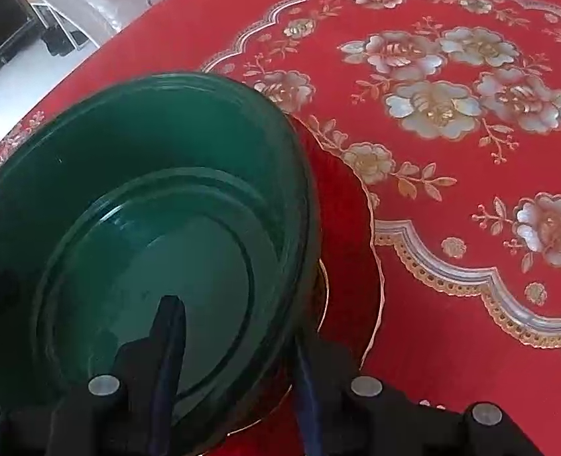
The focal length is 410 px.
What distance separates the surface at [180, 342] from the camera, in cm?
10.1cm
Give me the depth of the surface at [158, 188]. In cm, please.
20.1cm
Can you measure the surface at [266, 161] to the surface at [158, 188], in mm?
75mm
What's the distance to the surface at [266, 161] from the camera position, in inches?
6.0in
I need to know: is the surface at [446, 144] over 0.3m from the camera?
no
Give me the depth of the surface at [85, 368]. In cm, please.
16.9cm
